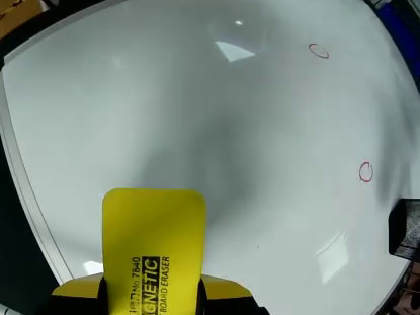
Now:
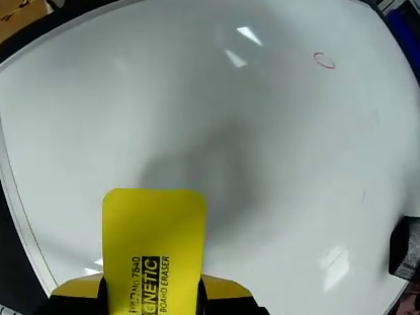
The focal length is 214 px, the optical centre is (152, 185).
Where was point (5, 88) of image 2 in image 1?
[11, 80]
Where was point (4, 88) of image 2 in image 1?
[10, 80]
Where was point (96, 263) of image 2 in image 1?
hidden
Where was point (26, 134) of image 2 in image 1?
[36, 120]
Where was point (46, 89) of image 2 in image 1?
[55, 77]
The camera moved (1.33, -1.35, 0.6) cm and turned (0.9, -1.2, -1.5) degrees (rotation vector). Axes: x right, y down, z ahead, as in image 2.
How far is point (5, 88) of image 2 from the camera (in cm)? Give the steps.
Match in image 1: (11, 80)
Lens distortion: too large to triangulate
Depth ≈ 17.7 cm
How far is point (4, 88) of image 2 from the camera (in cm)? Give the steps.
Match in image 1: (10, 80)
Lens distortion: too large to triangulate
Depth ≈ 17.7 cm
